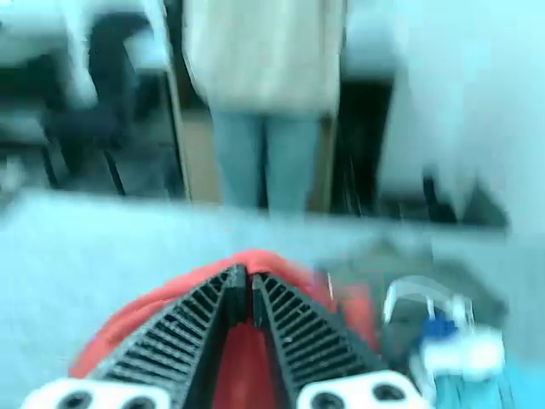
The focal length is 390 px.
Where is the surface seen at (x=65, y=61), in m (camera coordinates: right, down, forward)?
(-1.068, -0.749, 2.097)

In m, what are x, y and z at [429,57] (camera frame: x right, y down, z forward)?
(0.767, -0.662, 1.799)

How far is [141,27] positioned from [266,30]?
1335mm

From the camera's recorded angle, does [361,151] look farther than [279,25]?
Yes

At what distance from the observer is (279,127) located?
100.5 centimetres

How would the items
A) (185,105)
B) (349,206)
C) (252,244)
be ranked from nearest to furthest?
(252,244) → (185,105) → (349,206)

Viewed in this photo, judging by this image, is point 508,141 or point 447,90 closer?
point 508,141

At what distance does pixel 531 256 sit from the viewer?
585mm

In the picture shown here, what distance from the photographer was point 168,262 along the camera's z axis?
1.871 ft

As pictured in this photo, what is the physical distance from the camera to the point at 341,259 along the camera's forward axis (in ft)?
1.88

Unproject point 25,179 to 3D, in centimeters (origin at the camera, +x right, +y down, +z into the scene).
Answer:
(-136.6, -12.4, 224.0)

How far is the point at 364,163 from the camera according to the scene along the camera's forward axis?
2.21 metres

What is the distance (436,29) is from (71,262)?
1.77 meters

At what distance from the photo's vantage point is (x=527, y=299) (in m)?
0.51

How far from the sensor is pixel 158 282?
53.6cm

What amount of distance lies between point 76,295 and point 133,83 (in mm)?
1752

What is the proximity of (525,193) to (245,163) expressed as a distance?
3.492 feet

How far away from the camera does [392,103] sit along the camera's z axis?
196.1cm

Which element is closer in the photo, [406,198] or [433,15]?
[433,15]

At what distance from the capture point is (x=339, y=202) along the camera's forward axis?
217.7 centimetres

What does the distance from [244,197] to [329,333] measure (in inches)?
42.25

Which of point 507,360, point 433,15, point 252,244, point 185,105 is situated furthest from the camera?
point 433,15

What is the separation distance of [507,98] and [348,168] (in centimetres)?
90.6
